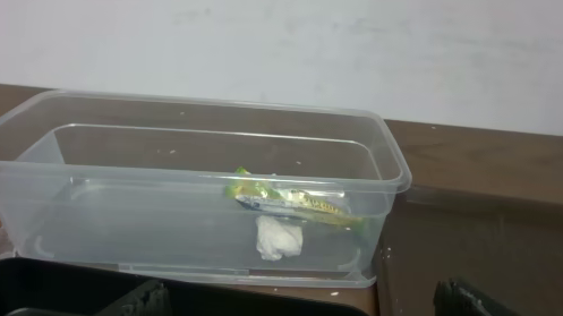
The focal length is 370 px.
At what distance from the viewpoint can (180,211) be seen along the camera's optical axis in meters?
0.273

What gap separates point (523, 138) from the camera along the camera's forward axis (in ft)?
1.898

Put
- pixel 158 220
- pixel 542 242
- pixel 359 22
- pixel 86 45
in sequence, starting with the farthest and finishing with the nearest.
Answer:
pixel 86 45
pixel 359 22
pixel 542 242
pixel 158 220

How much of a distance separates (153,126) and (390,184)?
0.251 meters

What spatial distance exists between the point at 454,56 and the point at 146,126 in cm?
44.8

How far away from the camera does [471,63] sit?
0.550 m

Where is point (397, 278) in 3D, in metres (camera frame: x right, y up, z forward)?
(0.100, -0.103, 0.309)

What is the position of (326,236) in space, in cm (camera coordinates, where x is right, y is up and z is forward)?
(3.6, -6.1, 28.6)

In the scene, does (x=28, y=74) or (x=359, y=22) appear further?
(x=28, y=74)

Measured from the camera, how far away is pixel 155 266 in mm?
302

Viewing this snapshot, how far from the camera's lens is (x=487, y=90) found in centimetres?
56.8

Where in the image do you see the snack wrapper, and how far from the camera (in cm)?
(297, 201), 26.4 cm

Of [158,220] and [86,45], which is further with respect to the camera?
[86,45]

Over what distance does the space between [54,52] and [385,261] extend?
1.875 feet

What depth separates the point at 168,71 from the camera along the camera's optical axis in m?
0.587

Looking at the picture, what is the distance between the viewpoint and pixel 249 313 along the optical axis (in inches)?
9.75

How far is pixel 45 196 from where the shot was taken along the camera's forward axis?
26.7 centimetres

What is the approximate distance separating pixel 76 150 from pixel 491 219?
1.451ft
